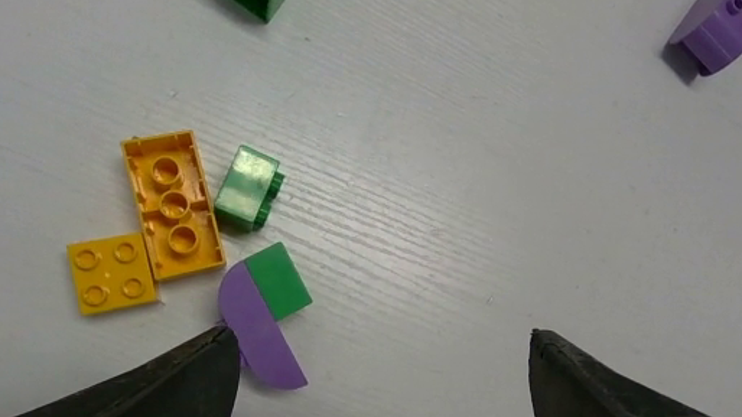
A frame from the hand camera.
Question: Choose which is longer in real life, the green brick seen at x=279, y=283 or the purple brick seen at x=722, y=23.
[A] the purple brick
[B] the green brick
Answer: A

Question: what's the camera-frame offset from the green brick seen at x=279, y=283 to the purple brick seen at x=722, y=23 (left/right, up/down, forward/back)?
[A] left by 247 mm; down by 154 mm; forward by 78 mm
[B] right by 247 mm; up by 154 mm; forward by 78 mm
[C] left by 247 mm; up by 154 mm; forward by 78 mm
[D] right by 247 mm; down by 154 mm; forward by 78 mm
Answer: B

